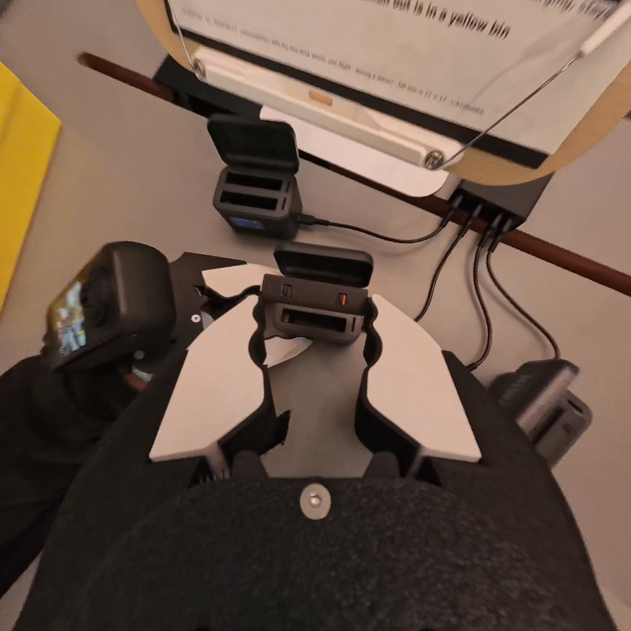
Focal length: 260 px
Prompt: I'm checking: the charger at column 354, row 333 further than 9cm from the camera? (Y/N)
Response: Y

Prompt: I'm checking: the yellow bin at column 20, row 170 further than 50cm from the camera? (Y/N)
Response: N

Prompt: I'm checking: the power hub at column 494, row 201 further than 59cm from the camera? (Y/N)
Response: N

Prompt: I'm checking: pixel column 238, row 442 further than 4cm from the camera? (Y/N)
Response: Y

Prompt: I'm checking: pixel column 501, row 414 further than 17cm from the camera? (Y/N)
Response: N

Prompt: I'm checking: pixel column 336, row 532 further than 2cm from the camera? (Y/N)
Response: Y

